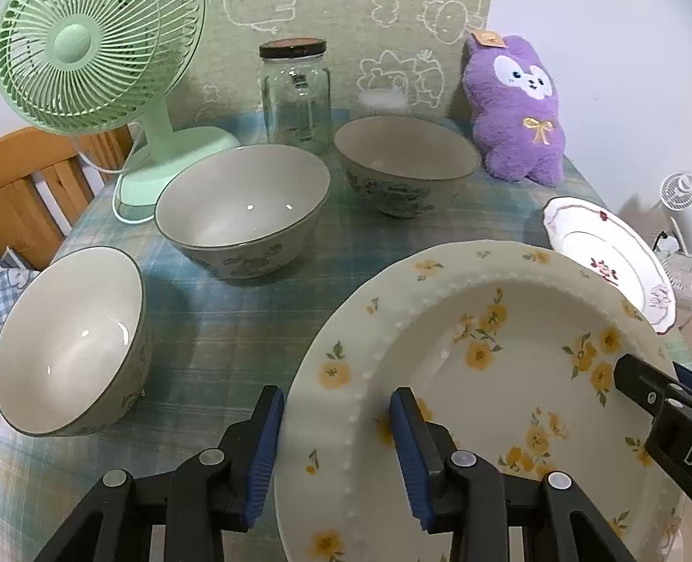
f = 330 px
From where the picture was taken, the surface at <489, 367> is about 6 in away.
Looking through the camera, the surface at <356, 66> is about 16 in away.
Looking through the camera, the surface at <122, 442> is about 6 in away.
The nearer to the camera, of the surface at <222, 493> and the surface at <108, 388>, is the surface at <222, 493>.
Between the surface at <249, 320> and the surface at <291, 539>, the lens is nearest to the surface at <291, 539>.
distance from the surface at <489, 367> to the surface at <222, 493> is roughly 5 in
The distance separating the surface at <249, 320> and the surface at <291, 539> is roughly 6 in.
